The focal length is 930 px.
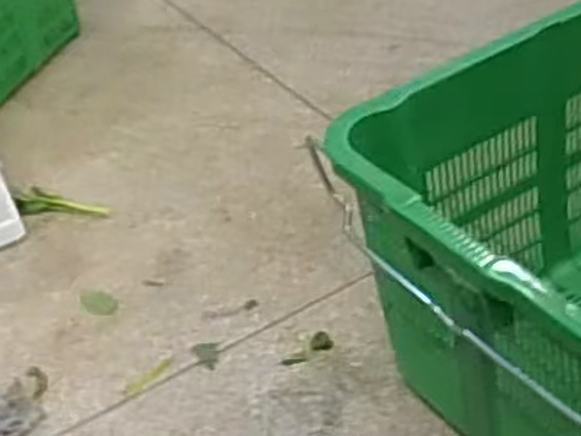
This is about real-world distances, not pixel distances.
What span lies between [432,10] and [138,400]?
115.6 cm

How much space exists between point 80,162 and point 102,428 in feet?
2.151

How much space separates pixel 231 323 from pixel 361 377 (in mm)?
226

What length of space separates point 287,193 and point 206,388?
17.78 inches

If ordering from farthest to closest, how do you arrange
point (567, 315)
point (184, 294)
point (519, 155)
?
point (184, 294) → point (519, 155) → point (567, 315)

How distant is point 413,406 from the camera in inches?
44.89

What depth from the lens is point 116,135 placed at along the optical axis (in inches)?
71.07

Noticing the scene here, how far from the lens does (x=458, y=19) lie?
197.6 centimetres

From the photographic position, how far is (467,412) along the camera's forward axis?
1.039m

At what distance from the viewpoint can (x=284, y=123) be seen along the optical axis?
176.6 cm

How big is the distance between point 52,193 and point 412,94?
31.80 inches

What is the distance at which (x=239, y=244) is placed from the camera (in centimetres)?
149.1

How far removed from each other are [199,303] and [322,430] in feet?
1.078

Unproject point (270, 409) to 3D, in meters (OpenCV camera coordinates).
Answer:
(-0.025, 0.244, 1.182)

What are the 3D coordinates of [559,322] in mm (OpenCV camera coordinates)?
(215, 82, 720)

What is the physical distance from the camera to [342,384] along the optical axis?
119.7 cm

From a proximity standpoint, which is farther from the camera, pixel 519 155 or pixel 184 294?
pixel 184 294

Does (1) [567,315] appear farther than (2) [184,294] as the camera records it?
No

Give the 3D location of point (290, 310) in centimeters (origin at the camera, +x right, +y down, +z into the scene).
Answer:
(0.2, 13.3, 133.6)

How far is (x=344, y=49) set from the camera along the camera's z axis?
1967mm

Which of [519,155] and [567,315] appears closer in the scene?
[567,315]

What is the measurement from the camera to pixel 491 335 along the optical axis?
0.861m

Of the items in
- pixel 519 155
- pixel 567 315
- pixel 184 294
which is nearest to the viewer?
pixel 567 315
